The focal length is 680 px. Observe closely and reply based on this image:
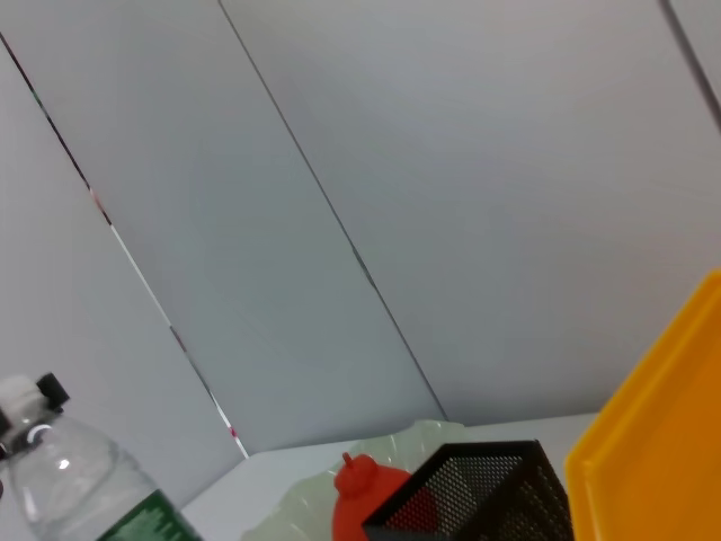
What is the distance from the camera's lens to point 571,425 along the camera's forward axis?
0.589 meters

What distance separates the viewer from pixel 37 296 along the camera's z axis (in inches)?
35.50

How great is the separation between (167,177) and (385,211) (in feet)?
1.107

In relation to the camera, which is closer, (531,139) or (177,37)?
(531,139)

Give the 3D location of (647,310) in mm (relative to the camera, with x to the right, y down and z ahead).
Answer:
(222, 31, 548)

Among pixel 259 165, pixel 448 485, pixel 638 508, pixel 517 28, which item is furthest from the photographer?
pixel 259 165

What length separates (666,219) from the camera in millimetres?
507

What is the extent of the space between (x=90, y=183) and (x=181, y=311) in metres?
0.222

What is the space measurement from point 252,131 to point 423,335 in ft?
0.950

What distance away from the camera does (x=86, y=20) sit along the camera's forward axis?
0.839 metres

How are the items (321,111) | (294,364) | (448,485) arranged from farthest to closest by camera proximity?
(294,364), (321,111), (448,485)

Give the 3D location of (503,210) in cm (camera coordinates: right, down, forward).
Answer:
(11.7, -5.4, 59.2)

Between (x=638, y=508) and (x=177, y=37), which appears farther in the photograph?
(x=177, y=37)

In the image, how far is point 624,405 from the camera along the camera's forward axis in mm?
299

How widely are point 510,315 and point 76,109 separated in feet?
2.138

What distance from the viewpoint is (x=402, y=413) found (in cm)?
79.3

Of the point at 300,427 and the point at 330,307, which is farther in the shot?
the point at 300,427

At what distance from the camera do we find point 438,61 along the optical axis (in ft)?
1.867

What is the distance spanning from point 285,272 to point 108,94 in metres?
0.326

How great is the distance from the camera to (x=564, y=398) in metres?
0.636

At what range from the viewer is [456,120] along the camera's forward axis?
1.913 ft

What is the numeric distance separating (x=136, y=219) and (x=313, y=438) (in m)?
0.387

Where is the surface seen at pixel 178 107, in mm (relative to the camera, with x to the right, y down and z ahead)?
(-223, -193, 806)
